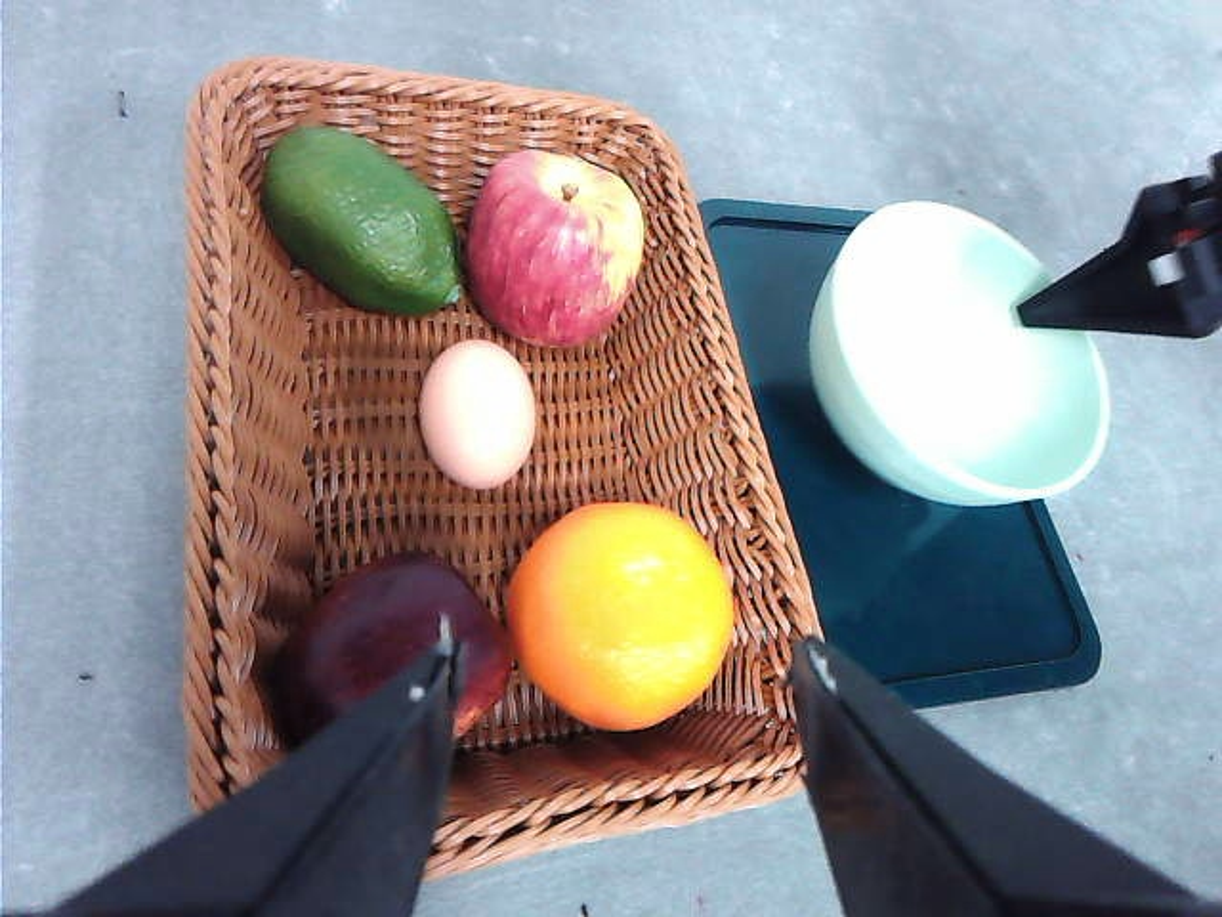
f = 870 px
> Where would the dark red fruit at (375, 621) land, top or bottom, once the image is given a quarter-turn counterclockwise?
Bottom.
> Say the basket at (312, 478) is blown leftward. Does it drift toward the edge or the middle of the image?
The edge.
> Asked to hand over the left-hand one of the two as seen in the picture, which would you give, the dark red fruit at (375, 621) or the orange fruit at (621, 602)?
The dark red fruit.
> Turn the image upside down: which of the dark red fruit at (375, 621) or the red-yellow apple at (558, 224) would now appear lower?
The red-yellow apple.
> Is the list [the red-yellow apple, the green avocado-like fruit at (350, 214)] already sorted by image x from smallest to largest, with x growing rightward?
No.
